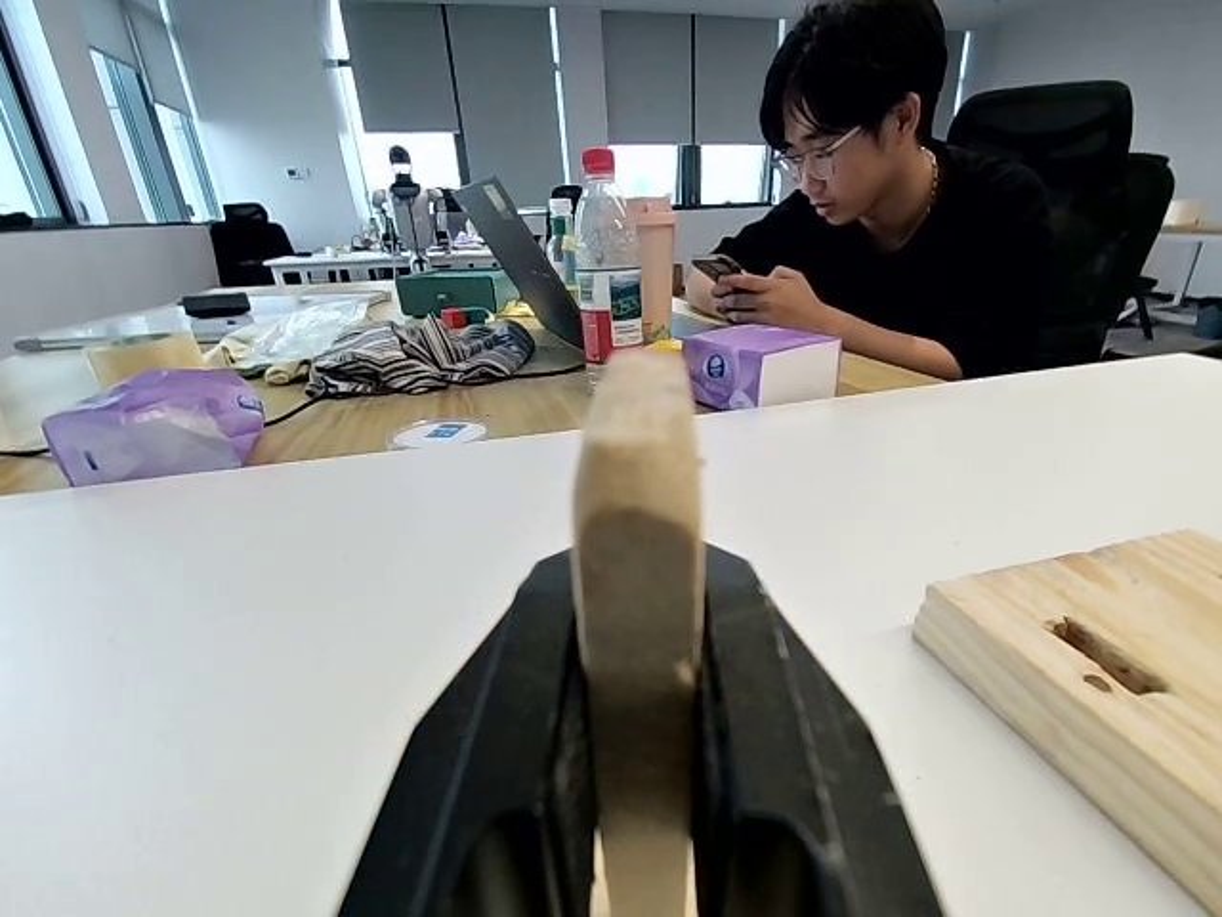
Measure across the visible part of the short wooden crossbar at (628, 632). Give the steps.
Actual size ≈ 1.3 cm
Opposite edges: (577, 632), (701, 632)
Size in pixels = 701 - 577 = 124 px
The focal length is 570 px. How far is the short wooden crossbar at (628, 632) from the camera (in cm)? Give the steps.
Depth = focal length × actual size / size in pixels = 570 × 1.3 / 124 = 6.0 cm
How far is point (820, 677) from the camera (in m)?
0.062
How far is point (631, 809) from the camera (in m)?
0.072
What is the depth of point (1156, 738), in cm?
14.0
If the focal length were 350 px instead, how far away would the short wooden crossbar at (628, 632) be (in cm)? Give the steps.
Depth = focal length × actual size / size in pixels = 350 × 1.3 / 124 = 3.7 cm
